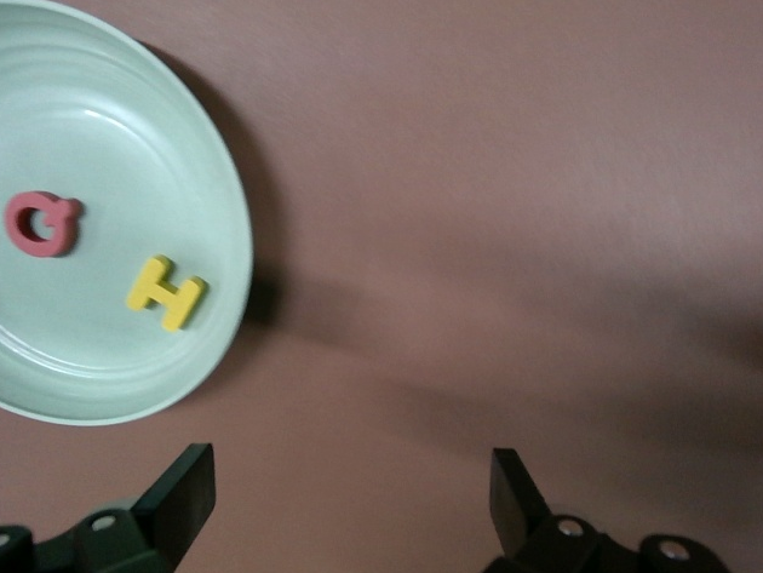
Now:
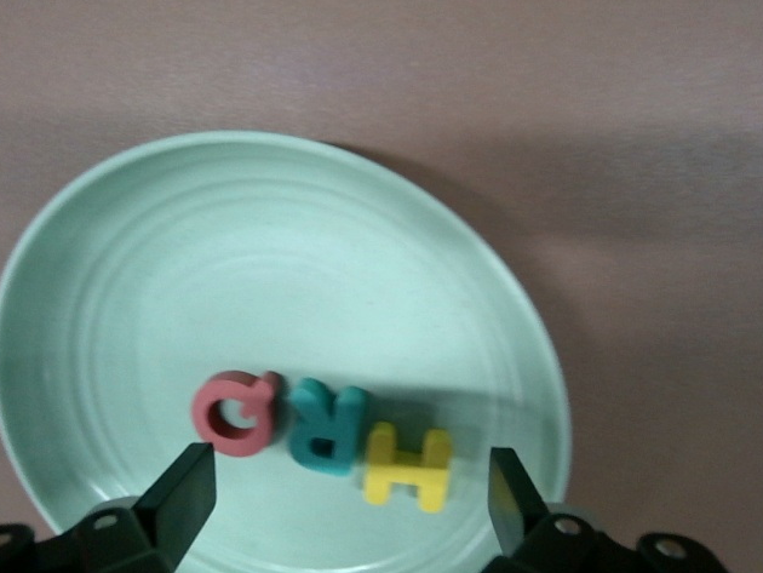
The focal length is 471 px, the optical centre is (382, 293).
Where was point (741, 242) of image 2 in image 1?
[397, 188]
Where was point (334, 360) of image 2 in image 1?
[124, 202]
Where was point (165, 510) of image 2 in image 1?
on the gripper
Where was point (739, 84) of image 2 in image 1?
[404, 87]
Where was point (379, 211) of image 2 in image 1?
[168, 98]
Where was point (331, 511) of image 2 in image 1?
[100, 320]
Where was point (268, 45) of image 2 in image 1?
out of view
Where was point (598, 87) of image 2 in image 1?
[326, 63]
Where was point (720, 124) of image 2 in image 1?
[392, 108]
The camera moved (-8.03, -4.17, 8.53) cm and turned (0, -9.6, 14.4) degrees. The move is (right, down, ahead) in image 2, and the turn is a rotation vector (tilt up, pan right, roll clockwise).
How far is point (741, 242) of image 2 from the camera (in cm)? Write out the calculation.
Same point in image 1: (397, 188)
Lens distortion: small
Corrected for the turn = (397, 188) rotated by (0, 9.6, -14.4) degrees = (449, 176)
Parallax in x = 449 − 741 = -292 px
Pixels from centre = 449 − 382 = 67 px
Depth = (focal length × move right − pixels from centre × move ahead) ÷ parallax = (471 × (-8.03) − 67 × 8.53) ÷ (-292) = (-3782.13 − 571.51) ÷ (-292) = -4353.64 ÷ (-292) = 14.9 cm
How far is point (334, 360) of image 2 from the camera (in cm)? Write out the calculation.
Same point in image 1: (124, 202)
Lens distortion: small
Corrected for the turn = (124, 202) rotated by (0, 9.6, -14.4) degrees = (205, 261)
Parallax in x = 205 − 334 = -129 px
Pixels from centre = 205 − 382 = -177 px
Depth = (focal length × move right − pixels from centre × move ahead) ÷ parallax = (471 × (-8.03) − (-177) × 8.53) ÷ (-129) = (-3782.13 − (-1509.81)) ÷ (-129) = -2272.32 ÷ (-129) = 17.6 cm
